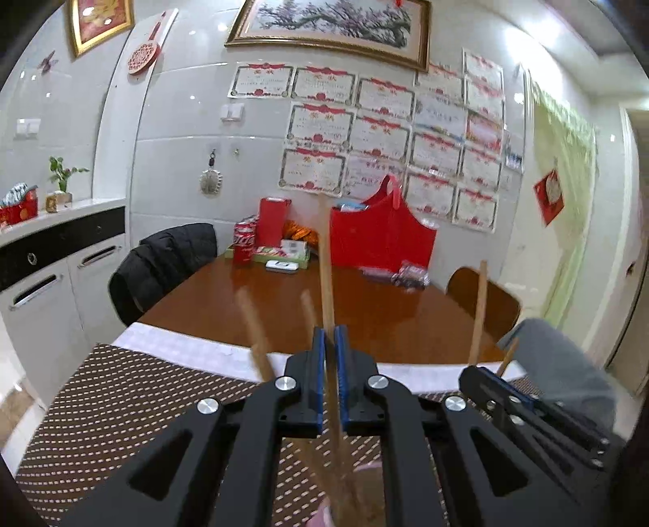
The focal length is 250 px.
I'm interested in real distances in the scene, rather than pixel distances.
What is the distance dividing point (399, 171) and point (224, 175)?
0.699 meters

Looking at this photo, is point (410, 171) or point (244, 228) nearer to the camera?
point (244, 228)

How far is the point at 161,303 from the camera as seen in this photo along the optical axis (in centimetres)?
42.6

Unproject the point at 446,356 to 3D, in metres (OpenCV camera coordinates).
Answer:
(0.234, 0.163, 0.421)

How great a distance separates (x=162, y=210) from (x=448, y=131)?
1300 millimetres

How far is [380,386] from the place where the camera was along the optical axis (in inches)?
3.06

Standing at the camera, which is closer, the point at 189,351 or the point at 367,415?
the point at 367,415

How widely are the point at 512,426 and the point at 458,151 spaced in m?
1.115

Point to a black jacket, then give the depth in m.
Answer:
(162,259), 0.546 m

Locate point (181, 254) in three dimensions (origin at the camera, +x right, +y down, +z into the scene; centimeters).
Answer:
(-40.5, -4.8, 61.7)

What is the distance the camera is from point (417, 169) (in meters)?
0.906

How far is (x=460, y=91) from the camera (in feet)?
2.572

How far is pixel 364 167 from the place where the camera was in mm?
902

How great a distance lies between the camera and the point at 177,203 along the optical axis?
914 millimetres

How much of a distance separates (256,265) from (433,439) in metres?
0.714

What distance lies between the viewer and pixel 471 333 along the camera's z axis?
51.4 cm

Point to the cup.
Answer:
(357, 498)

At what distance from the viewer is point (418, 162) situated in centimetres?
89.6
